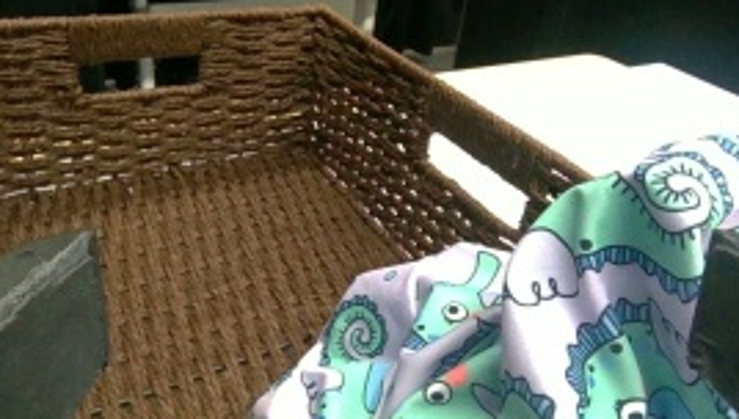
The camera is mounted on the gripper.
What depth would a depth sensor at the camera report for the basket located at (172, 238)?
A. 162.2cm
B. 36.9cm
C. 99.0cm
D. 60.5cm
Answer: B
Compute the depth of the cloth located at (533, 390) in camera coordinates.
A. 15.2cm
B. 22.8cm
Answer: A
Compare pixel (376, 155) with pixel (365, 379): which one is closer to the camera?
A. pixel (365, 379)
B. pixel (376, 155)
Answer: A
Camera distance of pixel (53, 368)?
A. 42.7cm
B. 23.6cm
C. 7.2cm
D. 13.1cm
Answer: C
